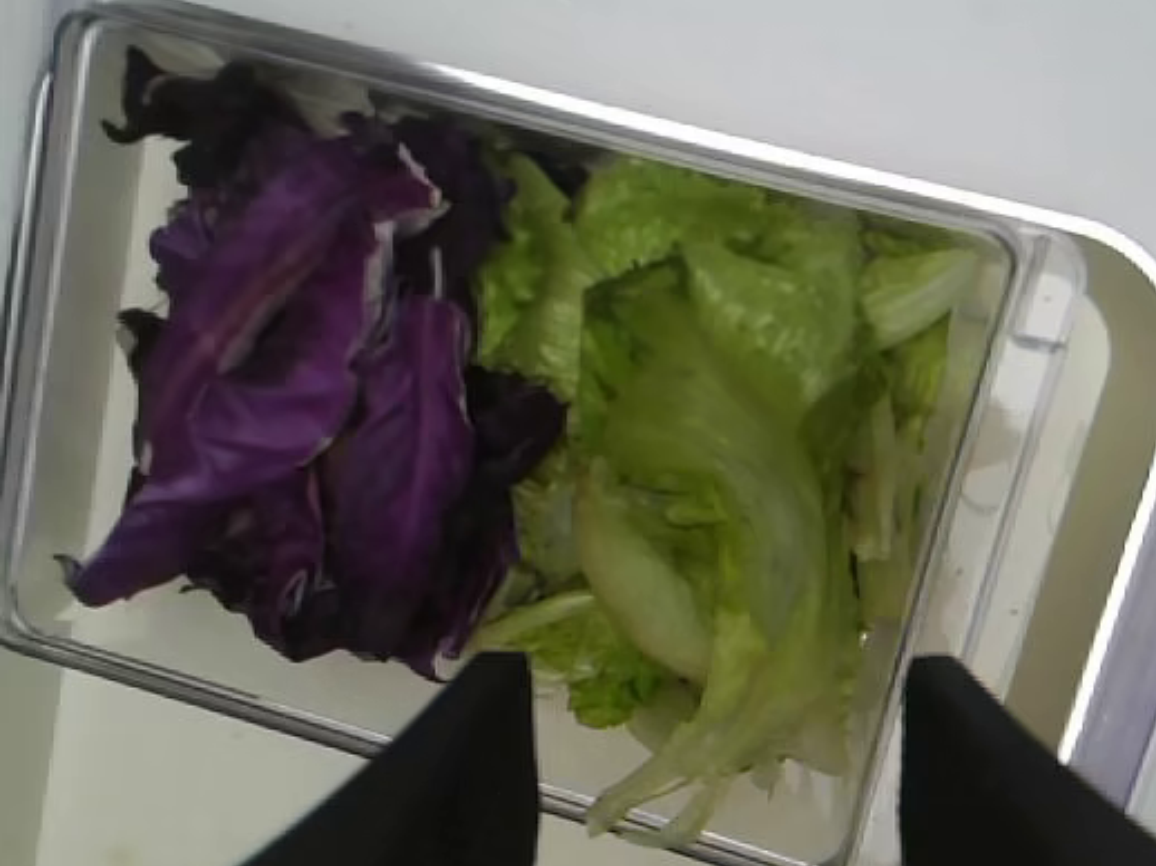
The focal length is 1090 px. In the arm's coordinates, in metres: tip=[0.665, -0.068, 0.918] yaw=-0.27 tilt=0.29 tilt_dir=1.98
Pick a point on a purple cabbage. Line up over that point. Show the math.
Purple cabbage: at (293, 429)
Spot straight below the gripper: (804, 533)
Error right in the image ≈ -0.113 m
Error up in the image ≈ 0.014 m
Image right, in the arm's axes = (cos(yaw), sin(yaw)) = (cos(-0.27), sin(-0.27)) = (0.964, -0.267)
Image up, in the arm's axes = (-sin(yaw), cos(yaw)) = (0.267, 0.964)
Move = error right * image right + error up * image up = -0.113 * (0.964, -0.267) + 0.014 * (0.267, 0.964) = (-0.105, 0.044) m
Target = tip + move = (0.665, -0.068) + (-0.105, 0.044) = (0.560, -0.024) m
Length of the move = sqrt((-0.105)^2 + 0.044^2) = 0.114 m
Lined up before the move (within 0.02 m)? 0.114 >= 0.02, so no
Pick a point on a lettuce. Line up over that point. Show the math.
Lettuce: at (717, 429)
Spot straight below the gripper: (804, 533)
Error right in the image ≈ -0.017 m
Error up in the image ≈ 0.020 m
Image right, in the arm's axes = (cos(yaw), sin(yaw)) = (cos(-0.27), sin(-0.27)) = (0.964, -0.267)
Image up, in the arm's axes = (-sin(yaw), cos(yaw)) = (0.267, 0.964)
Move = error right * image right + error up * image up = -0.017 * (0.964, -0.267) + 0.020 * (0.267, 0.964) = (-0.011, 0.024) m
Target = tip + move = (0.665, -0.068) + (-0.011, 0.024) = (0.654, -0.044) m
Length of the move = sqrt((-0.011)^2 + 0.024^2) = 0.026 m
Lined up before the move (within 0.02 m)? 0.026 >= 0.02, so no
